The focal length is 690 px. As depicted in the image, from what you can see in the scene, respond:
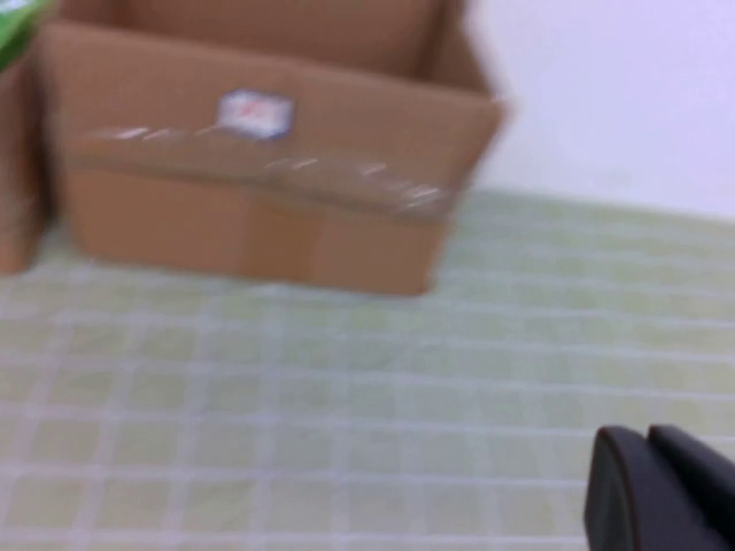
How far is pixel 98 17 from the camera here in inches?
20.27

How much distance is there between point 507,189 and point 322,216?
27.5cm

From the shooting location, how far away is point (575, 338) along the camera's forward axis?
0.584 meters

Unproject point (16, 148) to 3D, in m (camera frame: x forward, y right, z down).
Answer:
(0.461, -0.229, -0.094)

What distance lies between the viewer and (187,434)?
0.453 meters

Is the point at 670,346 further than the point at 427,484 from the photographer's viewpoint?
Yes

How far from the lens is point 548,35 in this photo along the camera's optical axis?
0.611 metres

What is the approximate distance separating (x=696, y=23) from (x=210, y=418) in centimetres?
51.8

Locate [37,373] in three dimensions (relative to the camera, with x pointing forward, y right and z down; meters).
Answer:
(0.465, -0.217, 0.054)

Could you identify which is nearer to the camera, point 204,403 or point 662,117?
point 204,403

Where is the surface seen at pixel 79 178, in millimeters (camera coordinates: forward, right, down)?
(484, -197, -78)

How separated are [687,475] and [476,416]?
41.8 cm

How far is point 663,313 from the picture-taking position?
24.65 inches

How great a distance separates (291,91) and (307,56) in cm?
20.3

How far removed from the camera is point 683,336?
0.611 metres

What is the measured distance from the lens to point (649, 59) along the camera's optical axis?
2.058 ft

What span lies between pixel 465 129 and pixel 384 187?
69 mm

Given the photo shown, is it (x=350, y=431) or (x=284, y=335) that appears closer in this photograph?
(x=350, y=431)

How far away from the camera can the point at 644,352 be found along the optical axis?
0.587m

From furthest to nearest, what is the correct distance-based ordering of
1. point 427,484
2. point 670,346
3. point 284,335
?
point 670,346
point 284,335
point 427,484

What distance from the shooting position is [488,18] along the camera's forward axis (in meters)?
0.602

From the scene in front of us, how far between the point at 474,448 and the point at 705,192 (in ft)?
1.402

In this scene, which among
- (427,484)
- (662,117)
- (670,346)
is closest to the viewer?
(427,484)
